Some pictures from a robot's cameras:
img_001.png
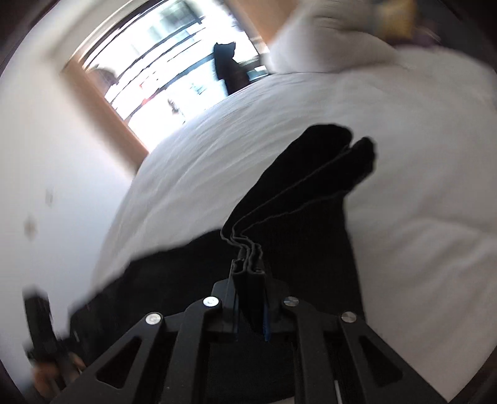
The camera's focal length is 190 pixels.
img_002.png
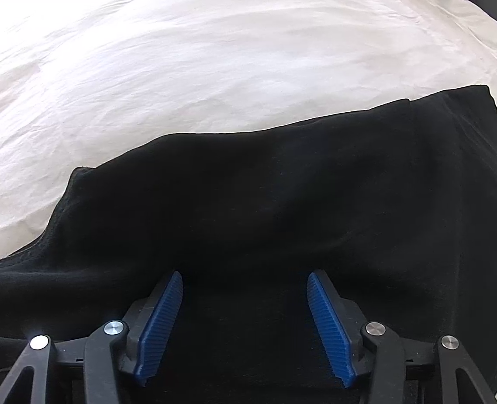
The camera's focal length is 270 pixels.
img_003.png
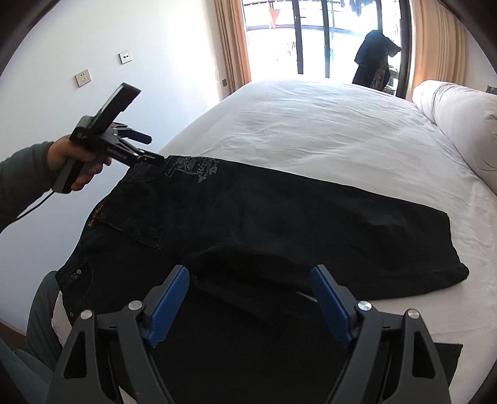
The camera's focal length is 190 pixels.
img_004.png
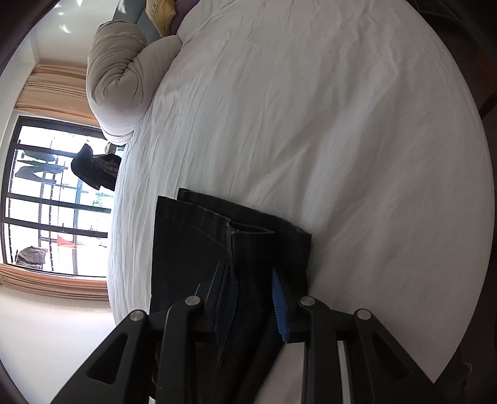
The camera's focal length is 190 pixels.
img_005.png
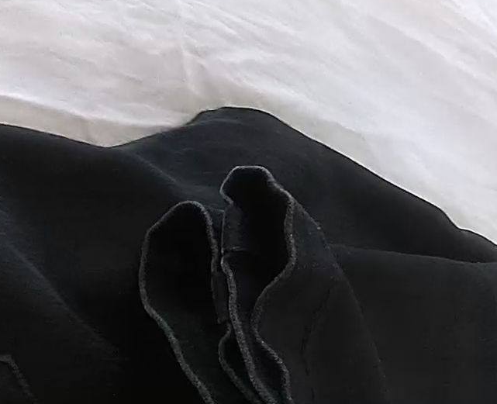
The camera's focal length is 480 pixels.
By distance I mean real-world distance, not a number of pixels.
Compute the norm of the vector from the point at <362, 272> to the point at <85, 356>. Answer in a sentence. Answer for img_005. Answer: The distance separating the point at <362, 272> and the point at <85, 356> is roughly 10.5cm.
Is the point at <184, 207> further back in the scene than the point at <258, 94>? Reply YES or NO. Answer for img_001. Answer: NO
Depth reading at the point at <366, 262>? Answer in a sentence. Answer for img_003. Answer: In camera coordinates, the point at <366, 262> has a depth of 21.7cm.
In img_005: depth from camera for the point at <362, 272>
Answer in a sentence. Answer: The point at <362, 272> lies at roughly 17.4cm from the camera.
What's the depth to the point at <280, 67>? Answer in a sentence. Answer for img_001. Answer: The camera is separated from the point at <280, 67> by 84.8cm.
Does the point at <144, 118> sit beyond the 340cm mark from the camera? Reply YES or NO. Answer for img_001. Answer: NO
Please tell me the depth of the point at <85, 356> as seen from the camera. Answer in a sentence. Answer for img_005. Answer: The point at <85, 356> is at a depth of 11.4cm.
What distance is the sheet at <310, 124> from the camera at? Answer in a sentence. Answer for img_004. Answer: Seen from the camera, the sheet at <310, 124> lies at a depth of 12.4cm.
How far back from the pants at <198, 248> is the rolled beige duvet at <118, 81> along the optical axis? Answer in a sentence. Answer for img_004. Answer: The extra depth of the rolled beige duvet at <118, 81> over the pants at <198, 248> is 32.4cm.
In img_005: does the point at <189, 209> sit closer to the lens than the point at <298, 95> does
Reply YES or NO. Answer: YES
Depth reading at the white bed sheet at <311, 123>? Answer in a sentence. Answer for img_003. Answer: The depth of the white bed sheet at <311, 123> is 46.1cm.
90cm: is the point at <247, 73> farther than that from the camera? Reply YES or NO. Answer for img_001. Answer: YES
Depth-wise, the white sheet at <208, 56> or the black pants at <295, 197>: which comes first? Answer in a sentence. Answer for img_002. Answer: Measured from the camera, the closer of the white sheet at <208, 56> and the black pants at <295, 197> is the black pants.
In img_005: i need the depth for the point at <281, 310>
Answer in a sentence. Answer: The point at <281, 310> is at a depth of 11.8cm.
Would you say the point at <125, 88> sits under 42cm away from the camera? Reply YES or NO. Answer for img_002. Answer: YES
